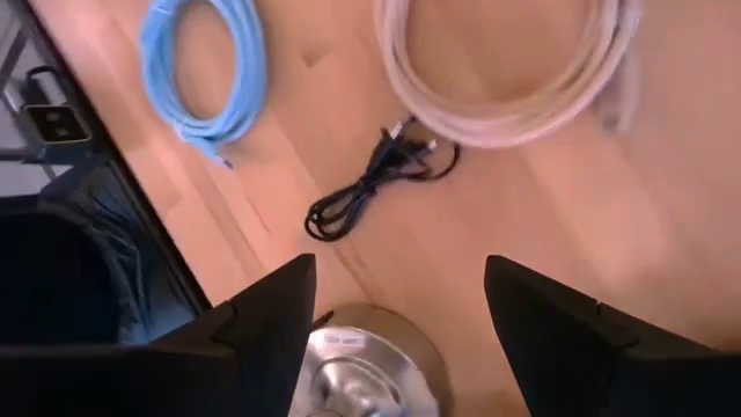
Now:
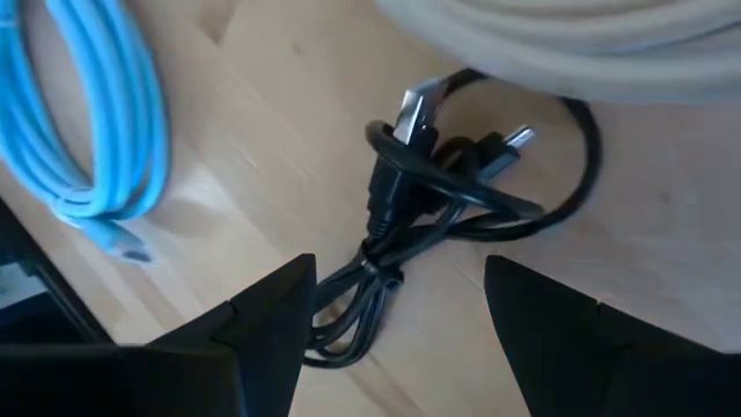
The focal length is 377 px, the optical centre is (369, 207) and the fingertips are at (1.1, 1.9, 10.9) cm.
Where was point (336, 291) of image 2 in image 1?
[344, 196]
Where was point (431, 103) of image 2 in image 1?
[402, 125]
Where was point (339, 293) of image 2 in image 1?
[342, 199]
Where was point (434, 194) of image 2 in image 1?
[397, 158]
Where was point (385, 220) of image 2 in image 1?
[376, 166]
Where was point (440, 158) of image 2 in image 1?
[404, 146]
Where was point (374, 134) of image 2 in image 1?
[384, 132]
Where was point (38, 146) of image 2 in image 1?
[169, 89]
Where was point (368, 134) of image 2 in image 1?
[381, 131]
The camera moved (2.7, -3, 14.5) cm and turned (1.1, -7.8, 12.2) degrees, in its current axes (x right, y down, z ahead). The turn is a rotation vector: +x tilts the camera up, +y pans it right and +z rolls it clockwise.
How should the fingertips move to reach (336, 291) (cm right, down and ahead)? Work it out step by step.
In image 1: (344, 196)
Lens distortion: small
With the camera's turn undone = (344, 196) rotated by (-1.1, 7.8, -12.2) degrees = (394, 203)
Disparity in y = 203 - 291 = -88 px
Pixels from centre = 203 - 207 = -4 px
Depth = (focal length · move down - pixels from centre · move ahead) / disparity = (377 · (-3) - (-4) · 14.5) / (-88) = (-1131 - (-58)) / (-88) = -1073 / (-88) = 12.2 cm
Right of the camera = (x - centre x) · depth / focal length = (336 - 369) · 12.2 / 377 = -1.1 cm
Down from the camera = (y - centre y) · depth / focal length = (291 - 207) · 12.2 / 377 = 2.7 cm
From the fingertips = (right, down, depth) - fingertips = (-1.1, 2.7, 12.2) - (1.1, 1.9, 10.9) = (-2.2, 0.8, 1.3) cm
Would the fingertips close on that exact spot? maybe
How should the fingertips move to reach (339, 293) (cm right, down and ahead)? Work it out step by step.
In image 1: (342, 199)
Lens distortion: small
With the camera's turn undone = (342, 199) rotated by (-1.1, 7.8, -12.2) degrees = (393, 207)
Disparity in y = 207 - 293 = -86 px
Pixels from centre = 207 - 207 = 0 px
Depth = (focal length · move down - pixels from centre · move ahead) / disparity = (377 · (-3) - 0 · 14.5) / (-86) = (-1131 - 0) / (-86) = -1131 / (-86) = 13.2 cm
Right of the camera = (x - centre x) · depth / focal length = (339 - 369) · 13.2 / 377 = -1.1 cm
Down from the camera = (y - centre y) · depth / focal length = (293 - 207) · 13.2 / 377 = 3.0 cm
From the fingertips = (right, down, depth) - fingertips = (-1.1, 3.0, 13.2) - (1.1, 1.9, 10.9) = (-2.2, 1.1, 2.3) cm
Would the fingertips close on that exact spot? no
